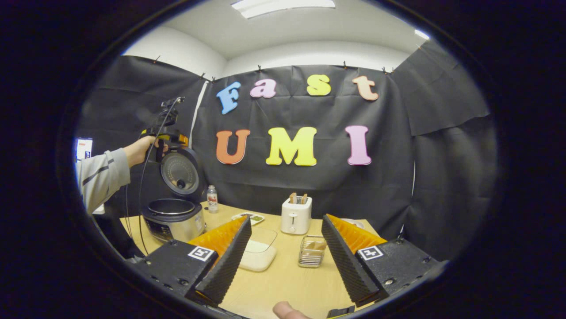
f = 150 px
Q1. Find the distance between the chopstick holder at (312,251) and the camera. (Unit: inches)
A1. It's 13.5 inches away.

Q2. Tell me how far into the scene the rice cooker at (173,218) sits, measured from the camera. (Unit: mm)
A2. I'd say 320 millimetres.

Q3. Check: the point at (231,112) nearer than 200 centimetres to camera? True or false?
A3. True

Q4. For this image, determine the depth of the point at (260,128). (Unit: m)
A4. 1.058 metres or so.

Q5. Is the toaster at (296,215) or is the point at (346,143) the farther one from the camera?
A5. That's the point at (346,143).

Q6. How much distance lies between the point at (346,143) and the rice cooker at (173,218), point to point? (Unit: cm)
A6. I'd say 101.8 centimetres.

